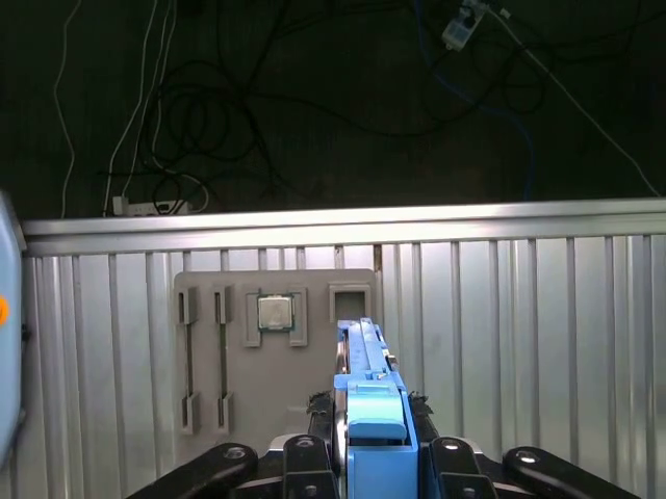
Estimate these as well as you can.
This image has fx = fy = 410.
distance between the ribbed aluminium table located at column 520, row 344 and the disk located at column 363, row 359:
31.0 cm
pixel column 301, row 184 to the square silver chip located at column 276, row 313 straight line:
88.8 cm
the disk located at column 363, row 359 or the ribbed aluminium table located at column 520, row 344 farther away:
the ribbed aluminium table
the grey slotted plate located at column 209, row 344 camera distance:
41.9 cm
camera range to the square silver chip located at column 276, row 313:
40.8 cm
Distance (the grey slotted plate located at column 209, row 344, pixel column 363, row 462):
33.0 cm
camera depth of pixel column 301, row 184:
125.2 cm
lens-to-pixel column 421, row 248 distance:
42.4 cm
